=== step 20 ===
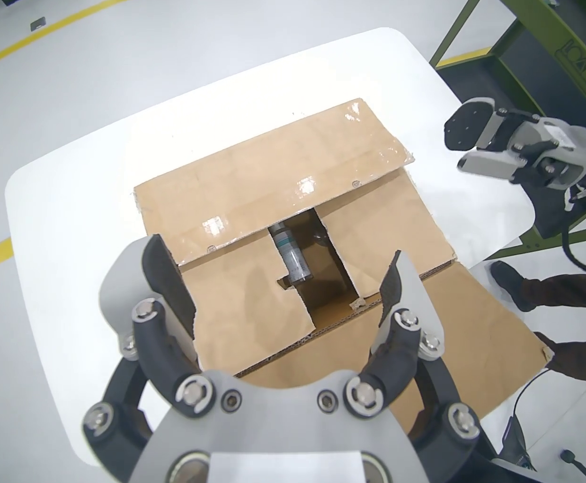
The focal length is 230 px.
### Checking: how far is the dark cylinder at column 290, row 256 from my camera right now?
It's roughly 25.6 centimeters from the lens.

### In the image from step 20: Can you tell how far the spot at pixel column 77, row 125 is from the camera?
It's roughly 108.6 centimeters from the lens.

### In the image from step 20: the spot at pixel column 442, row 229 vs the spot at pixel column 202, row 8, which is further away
My answer is the spot at pixel column 202, row 8.

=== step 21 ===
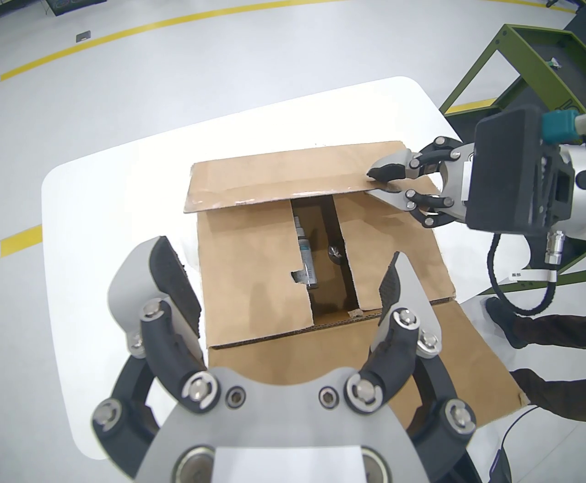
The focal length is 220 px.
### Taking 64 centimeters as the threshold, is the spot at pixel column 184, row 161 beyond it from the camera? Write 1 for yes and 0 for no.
0

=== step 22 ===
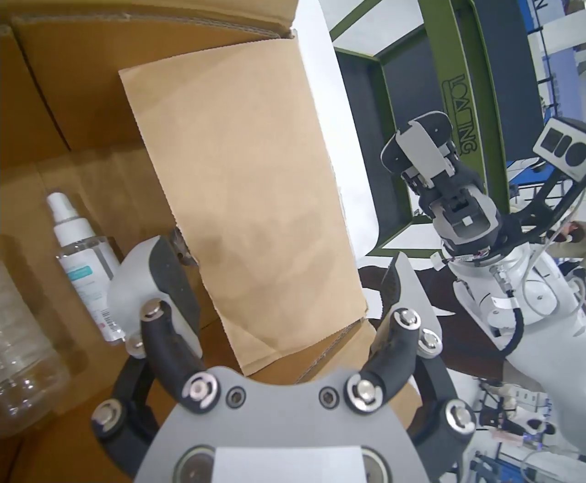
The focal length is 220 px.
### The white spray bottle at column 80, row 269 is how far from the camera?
17.5 centimeters or so.

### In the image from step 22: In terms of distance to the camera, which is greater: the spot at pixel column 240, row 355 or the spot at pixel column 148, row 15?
Looks like the spot at pixel column 240, row 355.

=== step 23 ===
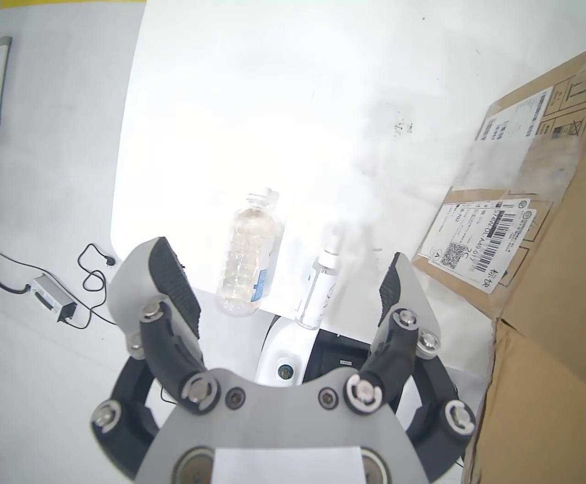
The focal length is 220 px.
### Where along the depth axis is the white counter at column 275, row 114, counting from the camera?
Maybe 30.0 centimeters.

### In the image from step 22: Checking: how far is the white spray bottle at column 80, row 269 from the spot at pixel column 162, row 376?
They're about 17.7 centimeters apart.

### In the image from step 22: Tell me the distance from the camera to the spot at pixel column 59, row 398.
It's 18.1 centimeters away.

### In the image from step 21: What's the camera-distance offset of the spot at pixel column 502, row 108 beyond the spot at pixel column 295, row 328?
57.1 centimeters more distance.

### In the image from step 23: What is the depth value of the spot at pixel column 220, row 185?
About 32.9 centimeters.

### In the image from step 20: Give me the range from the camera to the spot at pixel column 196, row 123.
It's 45.1 centimeters away.

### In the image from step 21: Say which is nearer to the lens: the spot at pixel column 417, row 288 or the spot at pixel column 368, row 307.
That would be the spot at pixel column 417, row 288.

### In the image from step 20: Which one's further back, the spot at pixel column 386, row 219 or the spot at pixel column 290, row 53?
My answer is the spot at pixel column 290, row 53.

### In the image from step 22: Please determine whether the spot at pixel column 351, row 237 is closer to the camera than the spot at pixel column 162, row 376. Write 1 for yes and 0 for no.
0

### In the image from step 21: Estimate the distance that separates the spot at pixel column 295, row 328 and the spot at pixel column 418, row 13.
I'd say 308.9 centimeters.

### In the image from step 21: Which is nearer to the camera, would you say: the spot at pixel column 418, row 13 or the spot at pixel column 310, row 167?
The spot at pixel column 310, row 167, by the look of it.

